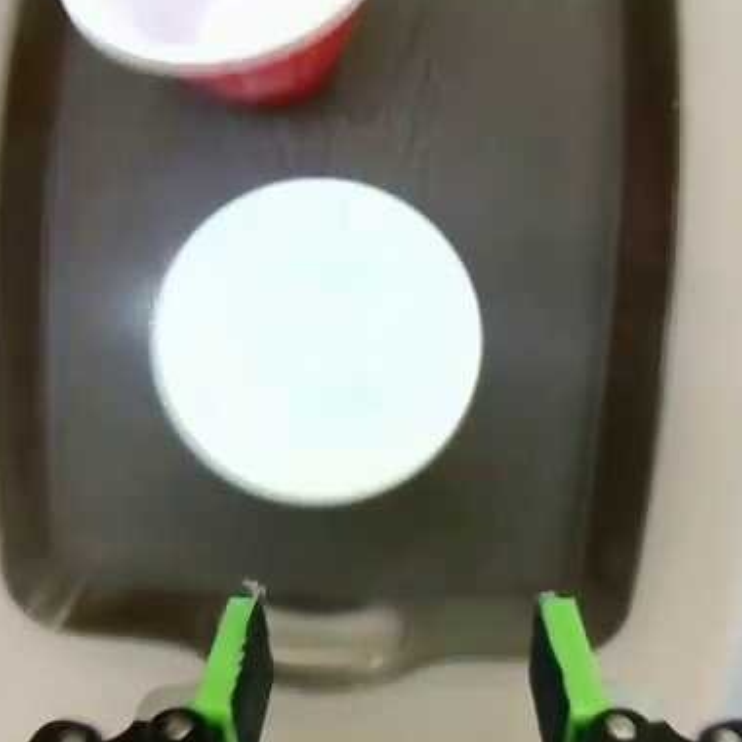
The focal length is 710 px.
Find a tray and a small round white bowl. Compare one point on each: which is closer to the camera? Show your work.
Tray: at (502, 94), depth ≈ 27.8 cm
Small round white bowl: at (319, 325), depth ≈ 23.9 cm
Compare the depths: 23.9 < 27.8
Answer: small round white bowl
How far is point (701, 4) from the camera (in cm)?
27.2
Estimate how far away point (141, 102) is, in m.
0.270
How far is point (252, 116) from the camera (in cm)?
27.4
